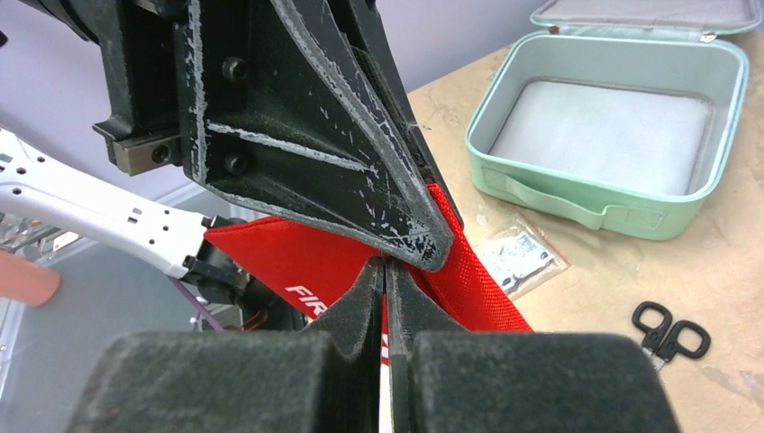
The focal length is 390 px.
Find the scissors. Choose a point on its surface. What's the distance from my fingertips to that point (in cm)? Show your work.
Where the fingertips would meet: at (385, 263), depth ≈ 15.0 cm
Scissors: at (664, 349), depth ≈ 36.3 cm
Forward = object depth − fingertip depth = 36.3 − 15.0 = 21.3 cm
Right of the fingertips ≈ 26.0 cm
Down from the fingertips ≈ 10.4 cm
Distance = √(forward² + right² + down²) = √(21.3² + 26.0² + 10.4²) = 35.2 cm
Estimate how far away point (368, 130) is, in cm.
10.4
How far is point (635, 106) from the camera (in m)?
0.506
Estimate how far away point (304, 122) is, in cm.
11.1
